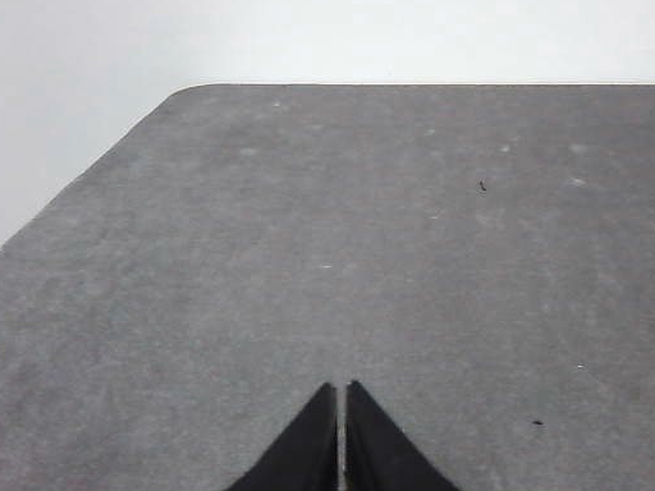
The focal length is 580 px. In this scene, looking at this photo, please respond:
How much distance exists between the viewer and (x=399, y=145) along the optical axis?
1.790 ft

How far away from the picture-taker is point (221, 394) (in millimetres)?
283

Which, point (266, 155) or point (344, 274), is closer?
point (344, 274)

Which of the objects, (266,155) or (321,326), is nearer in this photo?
(321,326)

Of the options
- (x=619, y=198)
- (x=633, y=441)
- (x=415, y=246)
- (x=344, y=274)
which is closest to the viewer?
(x=633, y=441)

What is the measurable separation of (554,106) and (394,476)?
24.04 inches

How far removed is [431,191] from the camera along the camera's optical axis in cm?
46.2

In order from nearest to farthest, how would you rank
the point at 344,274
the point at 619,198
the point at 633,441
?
the point at 633,441, the point at 344,274, the point at 619,198

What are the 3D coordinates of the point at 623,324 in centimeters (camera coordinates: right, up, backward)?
(16.3, -4.3, -31.6)

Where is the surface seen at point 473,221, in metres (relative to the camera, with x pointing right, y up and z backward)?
(0.106, 0.017, -0.418)

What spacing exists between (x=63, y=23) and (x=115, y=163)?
26.9 cm

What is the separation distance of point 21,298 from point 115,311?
6.4 cm

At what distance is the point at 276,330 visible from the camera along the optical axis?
0.323 meters

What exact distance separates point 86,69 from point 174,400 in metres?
0.566

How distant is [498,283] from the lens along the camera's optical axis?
353 millimetres

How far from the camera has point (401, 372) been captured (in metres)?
0.291

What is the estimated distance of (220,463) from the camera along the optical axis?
24.9cm

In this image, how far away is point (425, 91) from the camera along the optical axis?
2.234 feet

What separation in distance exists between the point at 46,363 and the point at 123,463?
0.285 ft

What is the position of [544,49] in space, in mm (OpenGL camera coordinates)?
(247, 223, -664)

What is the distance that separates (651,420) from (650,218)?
0.202 meters

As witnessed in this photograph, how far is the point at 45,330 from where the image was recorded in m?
0.332

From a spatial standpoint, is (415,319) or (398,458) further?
(415,319)
